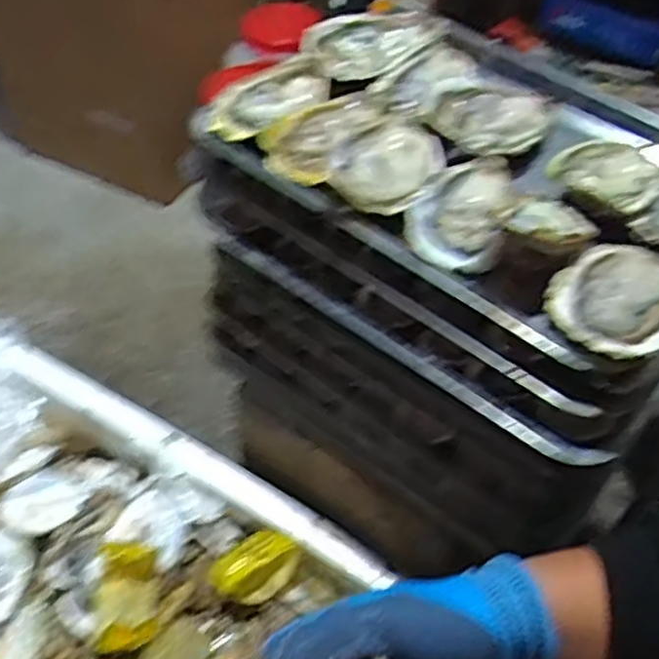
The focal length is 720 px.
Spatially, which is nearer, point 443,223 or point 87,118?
point 443,223

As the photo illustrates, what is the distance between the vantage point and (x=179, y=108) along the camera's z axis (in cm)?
139.0

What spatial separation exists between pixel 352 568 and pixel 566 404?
33.0cm

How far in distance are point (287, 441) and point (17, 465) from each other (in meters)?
0.32

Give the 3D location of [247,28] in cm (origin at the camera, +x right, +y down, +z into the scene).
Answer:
(-14.7, -53.9, 130.8)

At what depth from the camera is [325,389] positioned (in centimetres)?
63.0

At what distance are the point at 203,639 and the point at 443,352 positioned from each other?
1.113ft

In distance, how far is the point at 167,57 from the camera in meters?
1.33

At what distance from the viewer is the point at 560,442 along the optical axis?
18.42 inches

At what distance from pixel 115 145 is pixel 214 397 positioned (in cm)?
57.7

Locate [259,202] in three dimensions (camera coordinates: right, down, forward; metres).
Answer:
(-0.054, -0.098, 0.563)

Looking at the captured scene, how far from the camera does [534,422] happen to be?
47.8cm

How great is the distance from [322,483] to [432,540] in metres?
0.13

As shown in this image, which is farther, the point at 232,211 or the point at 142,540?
the point at 142,540

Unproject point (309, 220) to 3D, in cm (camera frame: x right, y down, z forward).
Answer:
(-1.5, -8.1, 54.3)

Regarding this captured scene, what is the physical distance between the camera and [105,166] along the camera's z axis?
1.48 metres

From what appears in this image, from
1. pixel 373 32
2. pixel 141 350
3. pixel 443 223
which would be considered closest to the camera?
pixel 443 223

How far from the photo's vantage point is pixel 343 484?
0.69 metres

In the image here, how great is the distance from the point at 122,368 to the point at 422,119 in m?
0.73

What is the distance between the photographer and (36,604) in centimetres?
64.3

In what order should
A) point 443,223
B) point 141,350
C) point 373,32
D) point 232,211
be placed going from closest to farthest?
point 443,223 < point 232,211 < point 373,32 < point 141,350

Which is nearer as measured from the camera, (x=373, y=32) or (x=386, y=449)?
(x=386, y=449)

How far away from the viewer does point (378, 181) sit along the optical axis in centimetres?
53.9
